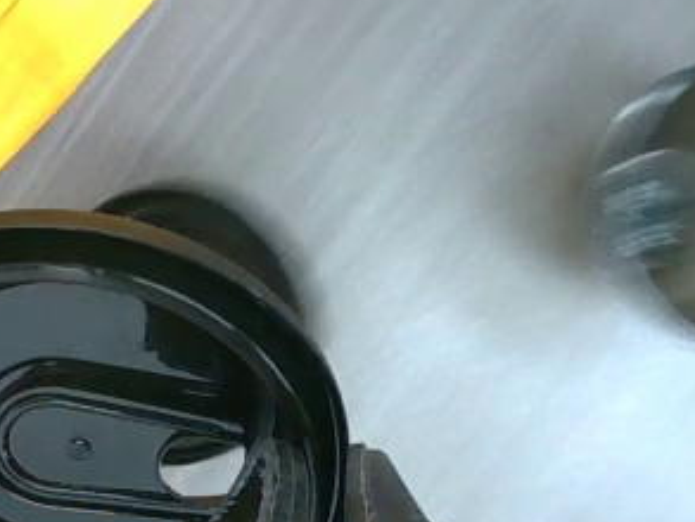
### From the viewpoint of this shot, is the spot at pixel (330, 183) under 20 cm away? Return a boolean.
False

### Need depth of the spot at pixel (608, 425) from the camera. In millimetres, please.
378 mm, roughly.

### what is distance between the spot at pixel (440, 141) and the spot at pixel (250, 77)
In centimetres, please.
The distance is about 7.9 cm.

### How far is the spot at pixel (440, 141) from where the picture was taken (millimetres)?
Its depth is about 376 mm.

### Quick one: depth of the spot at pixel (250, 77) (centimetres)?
The camera is 37.4 cm from the spot at pixel (250, 77).

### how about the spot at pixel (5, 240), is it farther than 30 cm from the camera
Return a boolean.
False

